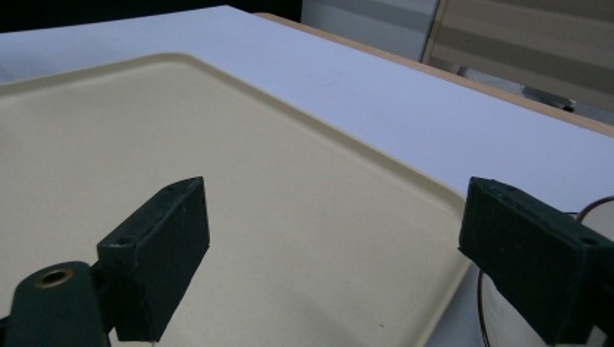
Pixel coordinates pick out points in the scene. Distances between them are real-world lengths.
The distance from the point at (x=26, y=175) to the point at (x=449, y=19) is 1.44 m.
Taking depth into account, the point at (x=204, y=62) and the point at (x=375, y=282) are 0.31 m apart.
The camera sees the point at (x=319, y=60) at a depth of 0.43 m.
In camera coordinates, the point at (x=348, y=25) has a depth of 1.43 m.
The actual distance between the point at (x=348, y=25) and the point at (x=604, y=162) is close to 1.33 m.
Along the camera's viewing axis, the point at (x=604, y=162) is 0.28 m out.
